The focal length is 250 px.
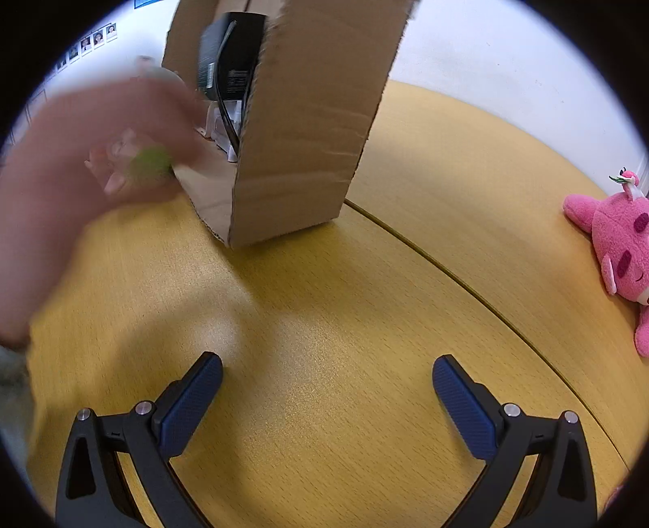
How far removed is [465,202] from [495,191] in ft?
0.224

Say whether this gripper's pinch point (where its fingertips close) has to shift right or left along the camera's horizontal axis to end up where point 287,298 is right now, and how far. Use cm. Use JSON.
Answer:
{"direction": "left", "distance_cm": 2.3}

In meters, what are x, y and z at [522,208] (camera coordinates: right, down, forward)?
(0.225, -0.083, 0.210)

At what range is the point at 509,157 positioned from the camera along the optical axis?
0.302 meters

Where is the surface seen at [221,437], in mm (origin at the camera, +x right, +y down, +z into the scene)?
(-51, 76, 97)

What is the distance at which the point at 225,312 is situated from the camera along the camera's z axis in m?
0.139

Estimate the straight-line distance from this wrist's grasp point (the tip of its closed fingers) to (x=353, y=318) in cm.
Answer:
2.3

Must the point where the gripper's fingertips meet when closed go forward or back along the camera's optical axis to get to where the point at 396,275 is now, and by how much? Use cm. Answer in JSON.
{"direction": "forward", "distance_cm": 2.5}

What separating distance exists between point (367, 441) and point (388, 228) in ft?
0.470

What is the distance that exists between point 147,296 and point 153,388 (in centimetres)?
6.8

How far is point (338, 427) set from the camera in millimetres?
102

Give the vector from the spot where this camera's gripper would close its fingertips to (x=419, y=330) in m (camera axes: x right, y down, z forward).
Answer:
(0.052, -0.009, 0.002)

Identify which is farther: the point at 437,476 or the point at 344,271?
the point at 344,271

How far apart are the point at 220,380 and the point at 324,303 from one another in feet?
0.237

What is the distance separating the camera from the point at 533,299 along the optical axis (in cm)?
14.1

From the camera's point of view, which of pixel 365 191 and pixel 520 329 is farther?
pixel 365 191

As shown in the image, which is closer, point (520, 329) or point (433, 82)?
point (520, 329)

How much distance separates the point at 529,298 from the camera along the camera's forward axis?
5.58 inches

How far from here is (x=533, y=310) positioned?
0.445 feet

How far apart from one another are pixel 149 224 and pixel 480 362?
286 millimetres

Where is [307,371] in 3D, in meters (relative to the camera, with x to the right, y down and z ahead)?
(-0.009, 0.045, 0.119)

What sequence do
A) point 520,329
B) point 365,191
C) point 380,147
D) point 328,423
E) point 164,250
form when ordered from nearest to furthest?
point 328,423, point 520,329, point 164,250, point 365,191, point 380,147

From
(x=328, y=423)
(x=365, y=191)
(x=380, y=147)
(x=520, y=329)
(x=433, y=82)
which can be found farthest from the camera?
(x=433, y=82)

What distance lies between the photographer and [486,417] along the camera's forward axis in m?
0.061

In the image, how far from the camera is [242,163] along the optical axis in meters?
0.103

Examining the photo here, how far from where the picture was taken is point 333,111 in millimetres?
106

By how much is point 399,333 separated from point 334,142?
112 millimetres
